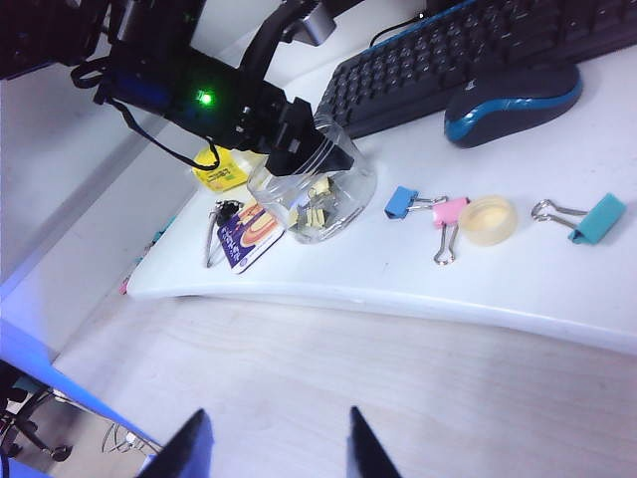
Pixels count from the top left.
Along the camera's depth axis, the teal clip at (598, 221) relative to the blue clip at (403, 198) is closer.
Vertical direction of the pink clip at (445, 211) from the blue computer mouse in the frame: down
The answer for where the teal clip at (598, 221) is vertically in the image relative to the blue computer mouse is down.
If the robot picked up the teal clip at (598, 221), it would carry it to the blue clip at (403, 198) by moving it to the left in the frame.
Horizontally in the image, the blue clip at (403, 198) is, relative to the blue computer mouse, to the left.
